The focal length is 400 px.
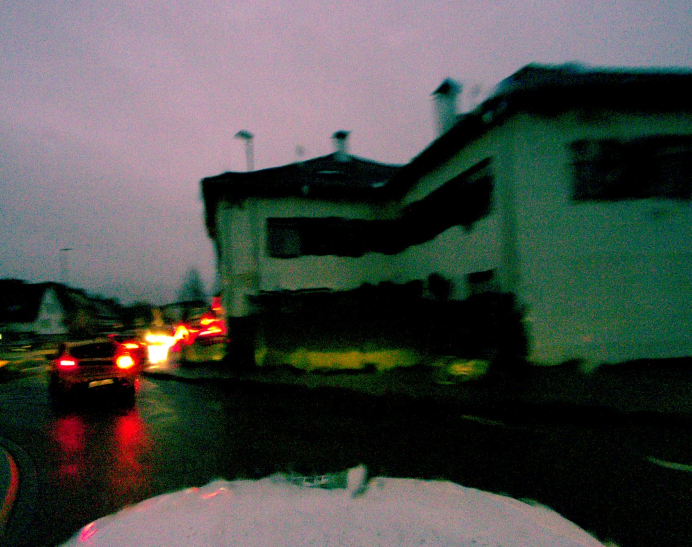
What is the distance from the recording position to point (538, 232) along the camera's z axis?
1177 centimetres

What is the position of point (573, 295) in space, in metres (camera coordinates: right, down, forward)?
(6.31, 0.66, 11.68)

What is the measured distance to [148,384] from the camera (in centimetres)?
907

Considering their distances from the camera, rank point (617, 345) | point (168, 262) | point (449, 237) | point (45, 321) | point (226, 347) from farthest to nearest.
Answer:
point (45, 321)
point (168, 262)
point (226, 347)
point (449, 237)
point (617, 345)

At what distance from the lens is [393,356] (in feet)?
38.6

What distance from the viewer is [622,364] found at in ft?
37.8

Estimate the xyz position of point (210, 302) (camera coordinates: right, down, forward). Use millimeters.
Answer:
(-12316, 2580, 34927)

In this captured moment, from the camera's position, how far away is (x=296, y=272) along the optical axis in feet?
58.4

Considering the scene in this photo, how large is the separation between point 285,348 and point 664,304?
445 inches

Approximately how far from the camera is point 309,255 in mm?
18046

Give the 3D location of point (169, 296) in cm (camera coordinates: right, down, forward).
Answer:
(-1557, 198, 3377)

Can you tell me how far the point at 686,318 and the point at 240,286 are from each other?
1383 cm

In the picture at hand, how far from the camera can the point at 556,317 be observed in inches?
455

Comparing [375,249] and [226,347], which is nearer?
[226,347]

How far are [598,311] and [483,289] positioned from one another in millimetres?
3132

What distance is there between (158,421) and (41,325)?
204 feet

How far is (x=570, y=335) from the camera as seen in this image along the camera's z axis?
1154 centimetres

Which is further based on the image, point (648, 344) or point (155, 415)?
point (648, 344)

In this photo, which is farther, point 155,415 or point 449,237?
point 449,237

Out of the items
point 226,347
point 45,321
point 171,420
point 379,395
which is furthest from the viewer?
point 45,321

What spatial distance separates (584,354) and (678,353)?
8.89 ft

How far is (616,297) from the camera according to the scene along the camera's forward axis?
11830 mm

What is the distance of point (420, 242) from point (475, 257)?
361cm
